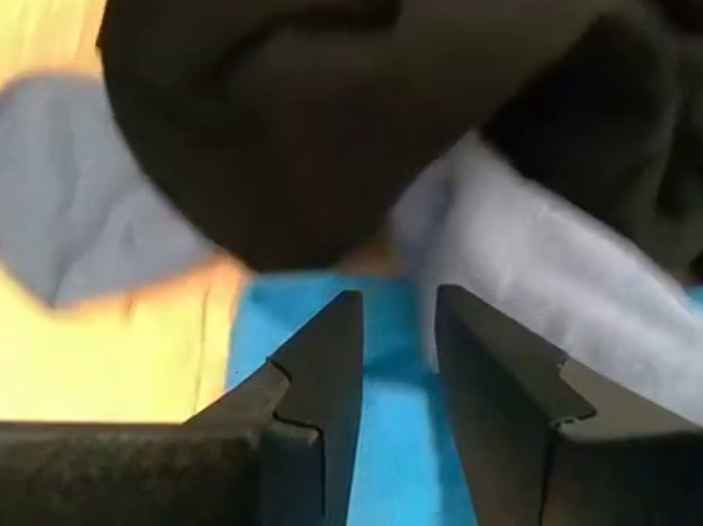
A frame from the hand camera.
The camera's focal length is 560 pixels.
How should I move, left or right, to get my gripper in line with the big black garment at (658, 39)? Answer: Right, as far as I can tell.
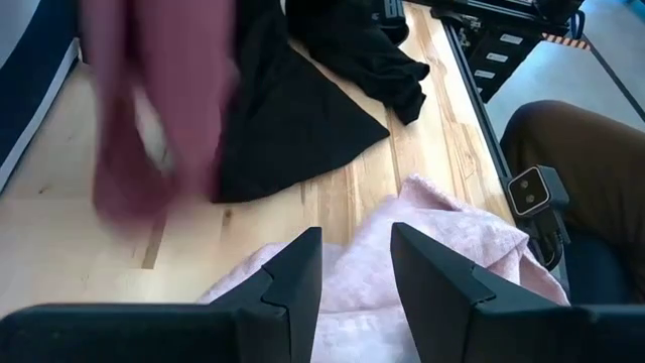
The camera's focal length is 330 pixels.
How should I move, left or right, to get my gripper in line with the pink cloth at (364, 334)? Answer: Right, as far as I can tell.
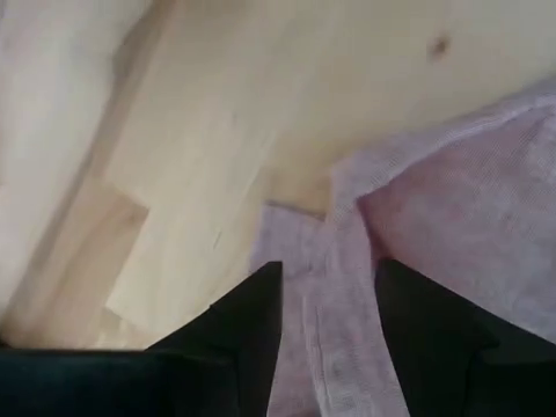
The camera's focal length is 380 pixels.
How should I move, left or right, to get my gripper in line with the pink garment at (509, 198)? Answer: Right, as far as I can tell.
